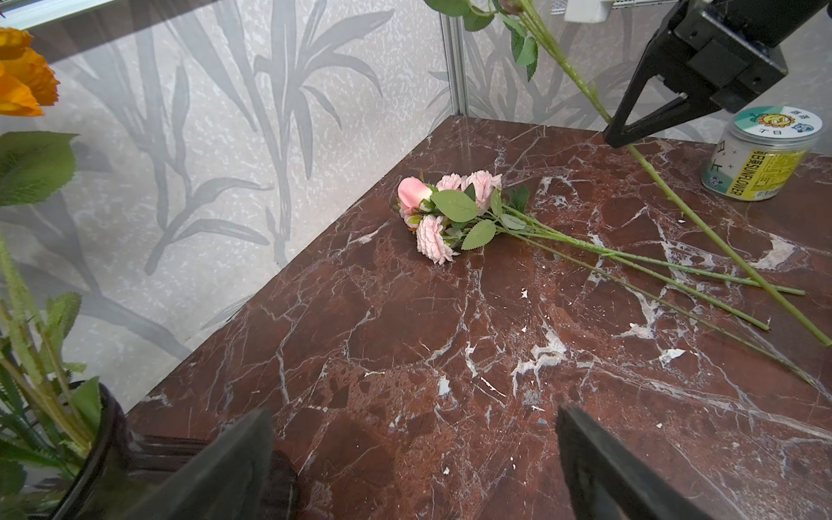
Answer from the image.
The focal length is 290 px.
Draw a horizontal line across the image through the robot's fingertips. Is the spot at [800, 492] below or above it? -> below
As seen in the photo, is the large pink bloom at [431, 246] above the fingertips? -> yes
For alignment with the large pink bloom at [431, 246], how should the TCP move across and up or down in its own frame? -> 26 mm right, 90 mm down
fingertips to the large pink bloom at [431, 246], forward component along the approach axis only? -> 327 mm
